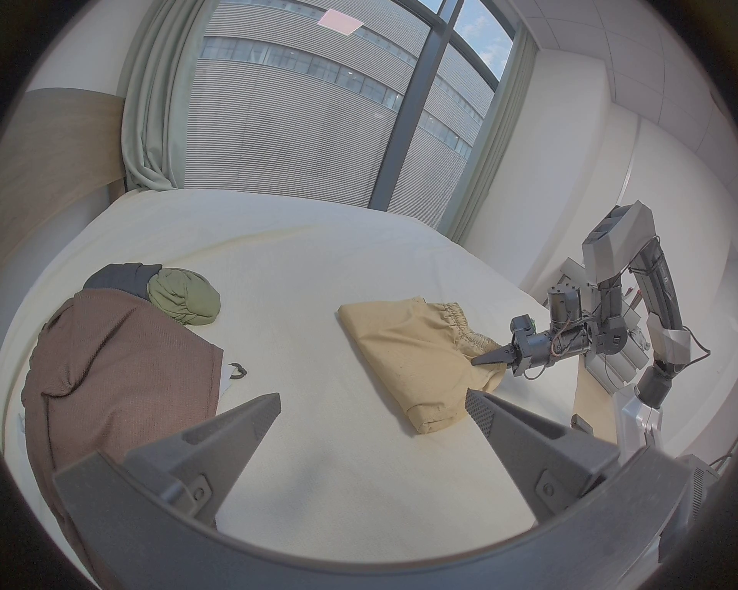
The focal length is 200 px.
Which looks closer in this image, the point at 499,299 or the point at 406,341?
the point at 406,341

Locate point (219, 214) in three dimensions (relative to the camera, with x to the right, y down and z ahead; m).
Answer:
(-0.502, -0.273, 0.540)

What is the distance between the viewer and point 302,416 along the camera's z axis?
0.20 meters

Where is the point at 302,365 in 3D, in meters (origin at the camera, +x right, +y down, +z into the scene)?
(-0.091, 0.095, 0.254)

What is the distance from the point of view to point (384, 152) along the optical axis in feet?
4.16

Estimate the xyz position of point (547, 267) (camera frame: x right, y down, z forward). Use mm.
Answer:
(2018, -316, 1789)

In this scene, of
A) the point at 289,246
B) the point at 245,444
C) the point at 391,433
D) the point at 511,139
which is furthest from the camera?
the point at 511,139

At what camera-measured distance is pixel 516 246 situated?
5.289ft

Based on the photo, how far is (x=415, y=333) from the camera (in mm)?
317

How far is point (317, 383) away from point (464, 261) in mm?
938

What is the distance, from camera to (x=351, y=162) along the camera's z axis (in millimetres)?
1216

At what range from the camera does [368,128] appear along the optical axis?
1104mm

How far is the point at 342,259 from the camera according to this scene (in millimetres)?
531

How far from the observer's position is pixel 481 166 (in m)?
1.45

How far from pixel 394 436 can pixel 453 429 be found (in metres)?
0.09

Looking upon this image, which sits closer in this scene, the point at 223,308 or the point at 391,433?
the point at 391,433

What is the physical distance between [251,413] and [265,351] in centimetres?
20.7

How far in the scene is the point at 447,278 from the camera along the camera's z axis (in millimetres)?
670

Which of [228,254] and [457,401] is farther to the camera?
[228,254]

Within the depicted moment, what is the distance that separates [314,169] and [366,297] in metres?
1.13

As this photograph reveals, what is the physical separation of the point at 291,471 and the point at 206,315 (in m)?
0.24

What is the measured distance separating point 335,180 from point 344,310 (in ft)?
4.05

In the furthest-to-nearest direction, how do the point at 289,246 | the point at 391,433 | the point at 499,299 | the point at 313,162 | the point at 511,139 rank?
the point at 511,139 > the point at 313,162 > the point at 499,299 > the point at 289,246 > the point at 391,433
